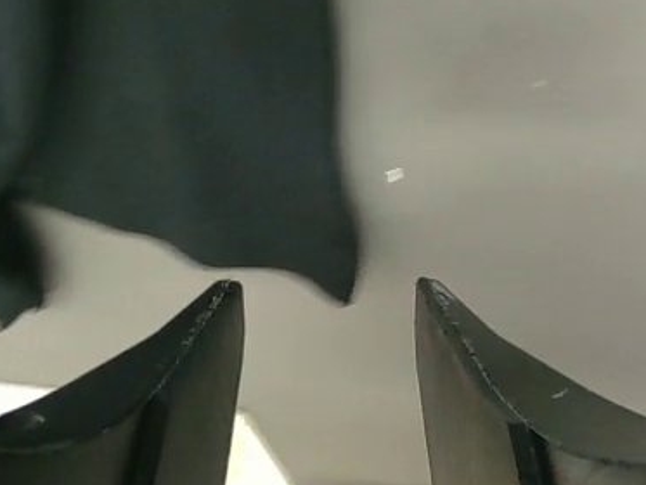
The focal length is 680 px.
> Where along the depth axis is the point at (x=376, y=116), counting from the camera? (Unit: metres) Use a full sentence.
The estimated depth of the point at (x=376, y=116) from the camera is 0.191 m.
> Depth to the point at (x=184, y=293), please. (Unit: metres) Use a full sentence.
The scene depth at the point at (x=184, y=293) is 0.290 m.
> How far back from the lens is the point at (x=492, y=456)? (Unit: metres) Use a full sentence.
From the look of it, the point at (x=492, y=456) is 0.080 m from the camera.
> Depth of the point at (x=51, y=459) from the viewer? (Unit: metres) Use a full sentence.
The distance between the lens and the point at (x=51, y=459) is 0.053 m.
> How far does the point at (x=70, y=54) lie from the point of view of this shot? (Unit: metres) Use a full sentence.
The scene depth at the point at (x=70, y=54) is 0.222 m.
